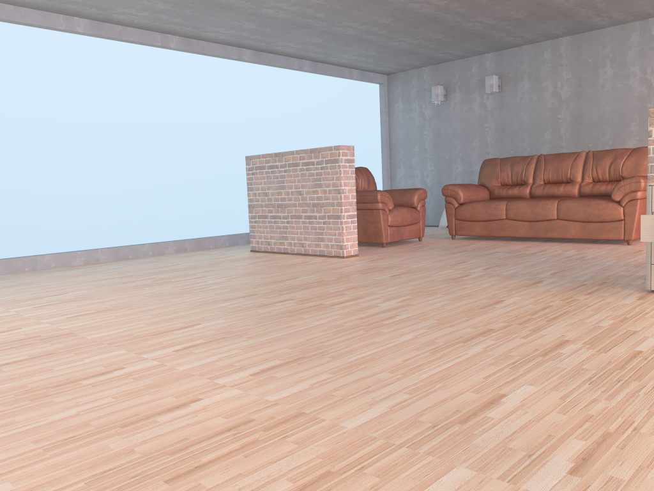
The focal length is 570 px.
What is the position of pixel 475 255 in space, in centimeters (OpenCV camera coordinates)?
(135, 9, 515)

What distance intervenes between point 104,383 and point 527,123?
7.05 metres

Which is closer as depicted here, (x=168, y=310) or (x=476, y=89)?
(x=168, y=310)

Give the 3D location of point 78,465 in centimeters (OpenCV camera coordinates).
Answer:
(-61, 54, 140)

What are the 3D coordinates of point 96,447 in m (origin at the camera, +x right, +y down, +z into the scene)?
(-0.61, 0.53, 1.49)

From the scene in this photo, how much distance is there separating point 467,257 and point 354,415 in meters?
3.58

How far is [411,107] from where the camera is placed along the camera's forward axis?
29.5 feet

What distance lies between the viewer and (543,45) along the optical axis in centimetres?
747

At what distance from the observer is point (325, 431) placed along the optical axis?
60.4 inches

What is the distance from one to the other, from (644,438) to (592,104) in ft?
21.8

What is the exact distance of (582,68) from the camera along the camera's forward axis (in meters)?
7.16

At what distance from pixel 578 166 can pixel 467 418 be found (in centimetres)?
551

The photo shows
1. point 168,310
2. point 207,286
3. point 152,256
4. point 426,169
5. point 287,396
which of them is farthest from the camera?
point 426,169

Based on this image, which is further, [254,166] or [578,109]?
[578,109]

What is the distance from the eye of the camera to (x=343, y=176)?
5.30 metres

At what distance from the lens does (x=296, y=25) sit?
20.6 ft

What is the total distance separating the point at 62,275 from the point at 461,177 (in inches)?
226

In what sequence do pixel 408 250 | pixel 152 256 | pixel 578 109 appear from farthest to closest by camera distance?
1. pixel 578 109
2. pixel 152 256
3. pixel 408 250

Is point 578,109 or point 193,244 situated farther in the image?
point 578,109

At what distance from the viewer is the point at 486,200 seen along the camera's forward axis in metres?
6.45

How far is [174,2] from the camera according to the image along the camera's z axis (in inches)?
210

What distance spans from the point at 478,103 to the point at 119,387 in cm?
733

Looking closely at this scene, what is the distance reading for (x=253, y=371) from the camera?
2071 millimetres
